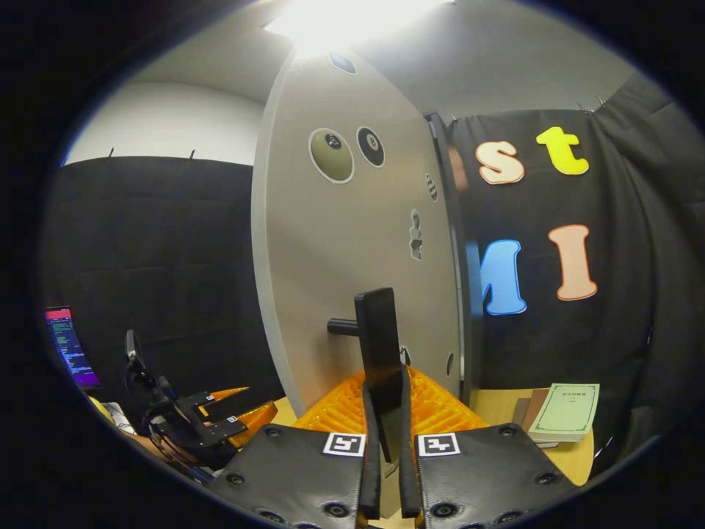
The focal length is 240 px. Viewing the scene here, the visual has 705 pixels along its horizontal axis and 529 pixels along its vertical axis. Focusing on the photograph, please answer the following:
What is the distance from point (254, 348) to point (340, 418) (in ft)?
3.548

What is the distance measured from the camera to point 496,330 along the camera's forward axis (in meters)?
0.716

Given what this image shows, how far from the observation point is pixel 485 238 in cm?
75.8

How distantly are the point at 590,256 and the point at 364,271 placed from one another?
878 millimetres

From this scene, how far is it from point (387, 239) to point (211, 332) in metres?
1.214

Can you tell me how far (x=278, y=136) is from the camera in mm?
112

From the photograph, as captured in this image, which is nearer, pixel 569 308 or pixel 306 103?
pixel 306 103

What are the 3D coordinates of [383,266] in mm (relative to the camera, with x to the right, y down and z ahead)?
(24, 2, 183)

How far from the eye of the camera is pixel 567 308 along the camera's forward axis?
21.77 inches

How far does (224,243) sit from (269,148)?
1.109m

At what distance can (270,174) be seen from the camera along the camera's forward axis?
109 mm

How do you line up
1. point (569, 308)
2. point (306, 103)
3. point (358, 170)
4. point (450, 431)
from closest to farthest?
point (450, 431), point (306, 103), point (358, 170), point (569, 308)

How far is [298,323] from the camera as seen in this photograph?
0.349ft

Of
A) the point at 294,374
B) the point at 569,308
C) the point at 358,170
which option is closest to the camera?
the point at 294,374

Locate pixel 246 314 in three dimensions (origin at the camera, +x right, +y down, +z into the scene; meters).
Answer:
(-0.502, 0.258, 0.996)

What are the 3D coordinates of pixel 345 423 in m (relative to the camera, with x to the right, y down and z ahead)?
(-0.006, 0.073, 0.076)

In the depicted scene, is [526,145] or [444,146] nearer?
[444,146]

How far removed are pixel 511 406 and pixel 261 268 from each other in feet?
2.748

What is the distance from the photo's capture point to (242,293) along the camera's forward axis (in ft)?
3.296

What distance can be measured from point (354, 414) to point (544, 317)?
86.9 cm

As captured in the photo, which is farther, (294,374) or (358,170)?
(358,170)

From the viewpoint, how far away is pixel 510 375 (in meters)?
0.663

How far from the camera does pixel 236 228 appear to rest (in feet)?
3.417
